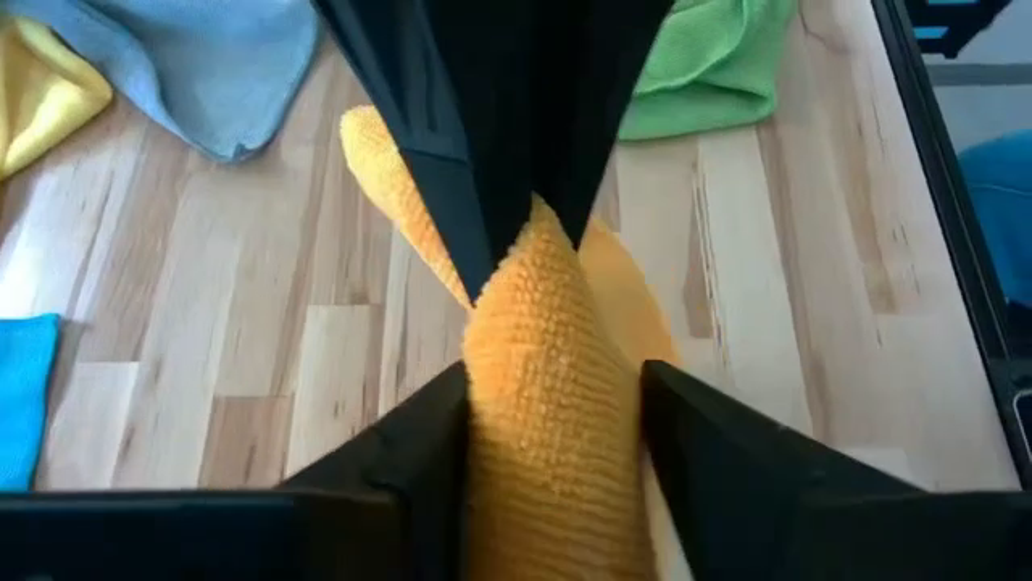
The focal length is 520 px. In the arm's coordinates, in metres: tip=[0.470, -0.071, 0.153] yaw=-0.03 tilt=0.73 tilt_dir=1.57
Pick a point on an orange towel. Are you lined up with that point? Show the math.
Orange towel: pixel (549, 388)
Where the gripper would land, going straight down: (568, 386)
Offset right in the image ≈ -0.004 m
Offset up in the image ≈ -0.005 m
Image right, in the arm's axes = (cos(yaw), sin(yaw)) = (cos(-0.03), sin(-0.03)) = (1.000, -0.030)
Image up, in the arm's axes = (-sin(yaw), cos(yaw)) = (0.030, 1.000)
Move = offset right × image right + offset up × image up = -0.004 × (1.000, -0.030) + (-0.005) × (0.030, 1.000) = (-0.004, -0.005) m
Goal = tip + move = (0.470, -0.071) + (-0.004, -0.005) = (0.466, -0.076) m
Length of the move = √((-0.004)² + (-0.005)²) = 0.006 m
Lined up (within 0.02 m)? 0.006 < 0.02, so yes
